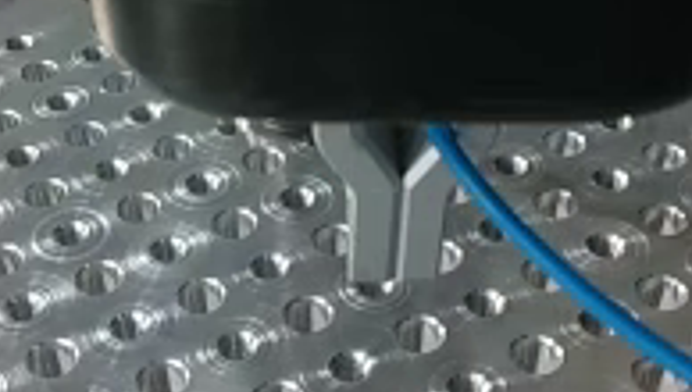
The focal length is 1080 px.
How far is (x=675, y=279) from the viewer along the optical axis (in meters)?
0.20

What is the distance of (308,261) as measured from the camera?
205mm

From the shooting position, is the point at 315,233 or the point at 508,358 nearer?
the point at 508,358

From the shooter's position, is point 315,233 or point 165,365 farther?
point 315,233

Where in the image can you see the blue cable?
(690, 372)

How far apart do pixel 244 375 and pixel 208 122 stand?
0.238ft

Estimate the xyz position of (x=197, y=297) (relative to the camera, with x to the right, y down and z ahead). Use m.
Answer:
(-0.027, 0.019, 0.198)

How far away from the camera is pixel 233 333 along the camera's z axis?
0.19 meters

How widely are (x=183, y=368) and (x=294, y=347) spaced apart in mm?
19

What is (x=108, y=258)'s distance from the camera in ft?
0.67

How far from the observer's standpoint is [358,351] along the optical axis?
188mm

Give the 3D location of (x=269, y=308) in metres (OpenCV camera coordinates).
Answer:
(-0.014, 0.020, 0.195)

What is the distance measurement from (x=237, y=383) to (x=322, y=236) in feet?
0.13

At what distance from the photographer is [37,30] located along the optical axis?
0.872 feet

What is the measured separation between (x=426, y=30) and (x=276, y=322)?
0.377 ft

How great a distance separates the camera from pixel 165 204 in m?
0.22

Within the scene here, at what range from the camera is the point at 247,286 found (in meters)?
0.20
